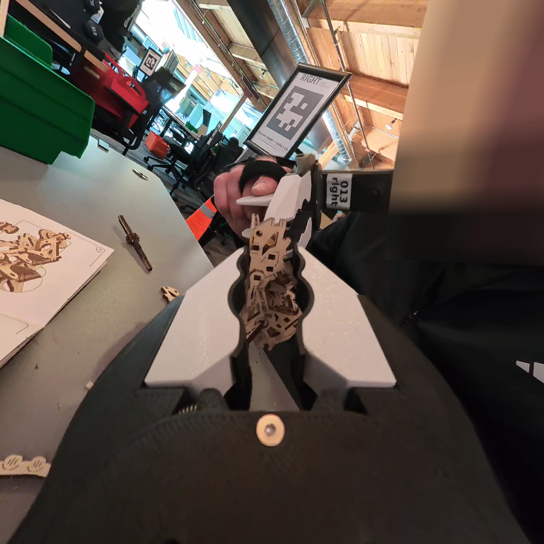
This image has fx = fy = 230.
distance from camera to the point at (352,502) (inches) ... 1.6
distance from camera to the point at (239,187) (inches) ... 8.7
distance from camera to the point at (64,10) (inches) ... 41.7
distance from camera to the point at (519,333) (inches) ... 8.4
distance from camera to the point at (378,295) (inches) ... 12.1
